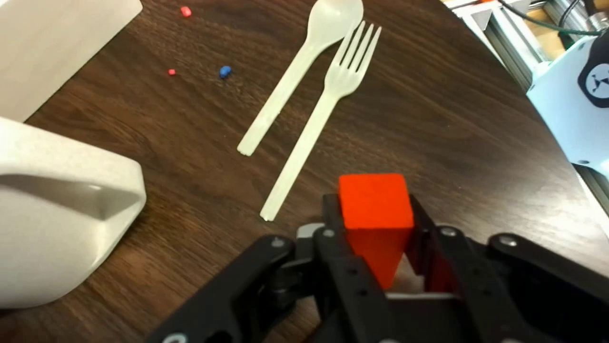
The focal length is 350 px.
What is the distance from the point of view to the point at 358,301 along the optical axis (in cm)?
8.7

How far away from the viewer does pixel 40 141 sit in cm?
13.5

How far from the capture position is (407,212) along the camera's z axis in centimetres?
14.7

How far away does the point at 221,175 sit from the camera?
217mm

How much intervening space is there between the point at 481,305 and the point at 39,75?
0.887 ft

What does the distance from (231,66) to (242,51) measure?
0.015 meters

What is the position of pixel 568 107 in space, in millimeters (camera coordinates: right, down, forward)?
(330, -84, 440)

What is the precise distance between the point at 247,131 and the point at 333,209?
0.334 feet

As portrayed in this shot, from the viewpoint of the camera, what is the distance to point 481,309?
0.270ft

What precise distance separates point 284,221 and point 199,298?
0.370ft

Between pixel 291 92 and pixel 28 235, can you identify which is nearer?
pixel 28 235

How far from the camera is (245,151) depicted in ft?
0.729

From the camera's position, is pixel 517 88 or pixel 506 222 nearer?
pixel 506 222

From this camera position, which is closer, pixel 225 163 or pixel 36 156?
pixel 36 156

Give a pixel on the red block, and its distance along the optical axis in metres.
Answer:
(378, 205), 0.149 metres

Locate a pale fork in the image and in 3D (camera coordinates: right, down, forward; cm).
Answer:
[316,119], at (0.6, -3.6, 23.0)

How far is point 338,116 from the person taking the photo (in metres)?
0.233

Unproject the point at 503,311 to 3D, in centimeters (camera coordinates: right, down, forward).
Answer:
(4.6, 3.2, 8.2)

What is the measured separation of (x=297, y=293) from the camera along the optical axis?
0.121 m
